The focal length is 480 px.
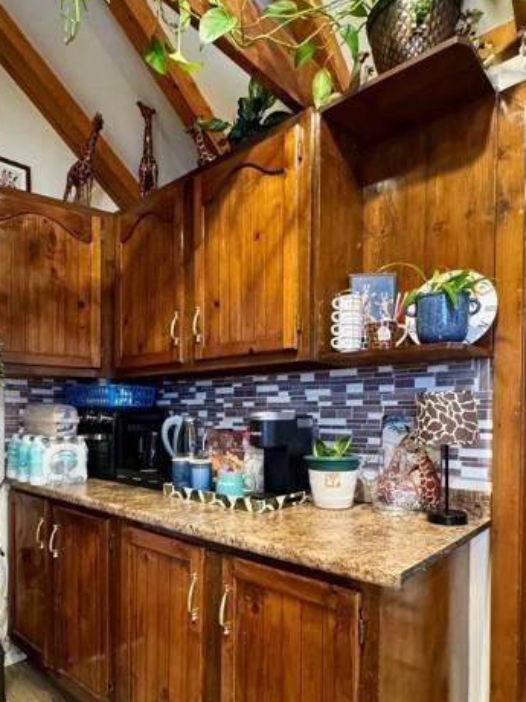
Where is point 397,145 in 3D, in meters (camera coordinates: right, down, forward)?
(0.45, -0.68, 1.84)

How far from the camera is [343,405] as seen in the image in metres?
1.95

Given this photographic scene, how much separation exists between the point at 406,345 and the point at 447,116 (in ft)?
2.56

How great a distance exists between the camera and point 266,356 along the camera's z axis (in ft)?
5.67

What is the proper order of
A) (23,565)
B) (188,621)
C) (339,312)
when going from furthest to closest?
1. (23,565)
2. (339,312)
3. (188,621)

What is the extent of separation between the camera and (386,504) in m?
1.62

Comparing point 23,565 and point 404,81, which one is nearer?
point 404,81

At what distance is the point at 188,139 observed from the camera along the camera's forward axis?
2686 millimetres

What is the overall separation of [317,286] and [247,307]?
28cm

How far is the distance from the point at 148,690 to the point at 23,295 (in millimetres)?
1732

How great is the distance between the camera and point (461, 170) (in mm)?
1703

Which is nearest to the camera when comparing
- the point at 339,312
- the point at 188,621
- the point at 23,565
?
the point at 188,621

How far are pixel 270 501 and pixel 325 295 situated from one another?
72 centimetres

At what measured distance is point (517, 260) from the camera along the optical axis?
1533mm

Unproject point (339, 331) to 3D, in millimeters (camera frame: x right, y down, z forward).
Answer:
(244, -45, 1631)

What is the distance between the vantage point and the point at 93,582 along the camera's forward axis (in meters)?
1.68

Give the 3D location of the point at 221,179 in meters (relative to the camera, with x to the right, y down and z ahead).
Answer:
(-0.17, -0.63, 1.94)

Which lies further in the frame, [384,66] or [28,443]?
[28,443]

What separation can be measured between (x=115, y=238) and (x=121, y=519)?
1496 millimetres

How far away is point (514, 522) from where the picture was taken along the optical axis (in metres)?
1.44

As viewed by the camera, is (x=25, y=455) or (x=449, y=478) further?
(x=25, y=455)

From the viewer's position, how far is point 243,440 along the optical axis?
6.52ft

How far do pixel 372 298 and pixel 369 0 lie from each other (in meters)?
0.82
